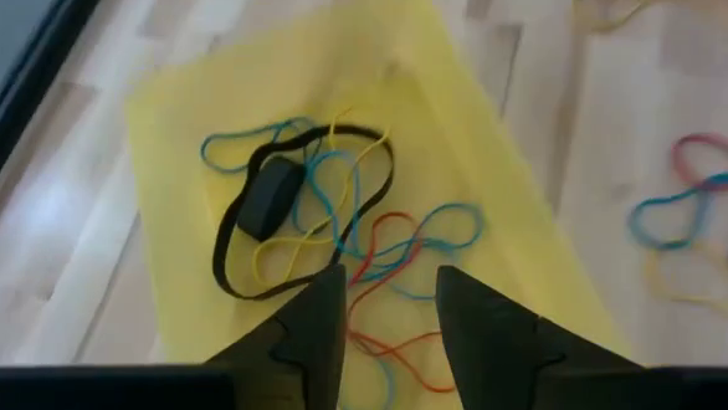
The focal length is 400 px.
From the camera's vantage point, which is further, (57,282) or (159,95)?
(57,282)

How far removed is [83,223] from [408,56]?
0.26m

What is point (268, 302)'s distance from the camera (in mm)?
244

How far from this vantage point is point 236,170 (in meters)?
0.28

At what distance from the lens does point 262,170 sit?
10.01 inches

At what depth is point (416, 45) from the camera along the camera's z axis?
0.26m

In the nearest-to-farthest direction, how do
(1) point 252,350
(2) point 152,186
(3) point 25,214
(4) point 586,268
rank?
(1) point 252,350 < (4) point 586,268 < (2) point 152,186 < (3) point 25,214

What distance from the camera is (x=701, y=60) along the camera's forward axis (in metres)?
0.26

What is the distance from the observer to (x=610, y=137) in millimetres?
254

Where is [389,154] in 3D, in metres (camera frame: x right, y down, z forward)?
(0.016, -0.032, 0.260)

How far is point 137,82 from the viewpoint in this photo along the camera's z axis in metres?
0.32

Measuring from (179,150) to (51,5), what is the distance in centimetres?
20.4

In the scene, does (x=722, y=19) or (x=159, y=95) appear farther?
(x=722, y=19)

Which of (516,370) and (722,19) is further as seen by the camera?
(722,19)

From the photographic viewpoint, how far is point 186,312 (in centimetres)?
24.8

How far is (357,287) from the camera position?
24.0 centimetres

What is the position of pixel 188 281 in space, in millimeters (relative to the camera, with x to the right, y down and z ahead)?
(-112, 49, 252)

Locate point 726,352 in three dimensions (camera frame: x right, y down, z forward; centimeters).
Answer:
(18.6, 7.6, 20.8)

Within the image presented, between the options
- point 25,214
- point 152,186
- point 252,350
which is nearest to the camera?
point 252,350

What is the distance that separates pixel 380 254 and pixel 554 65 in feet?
0.58

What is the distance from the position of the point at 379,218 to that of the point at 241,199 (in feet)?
0.29

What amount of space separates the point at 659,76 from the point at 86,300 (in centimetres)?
40.6

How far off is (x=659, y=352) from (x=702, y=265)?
55 millimetres
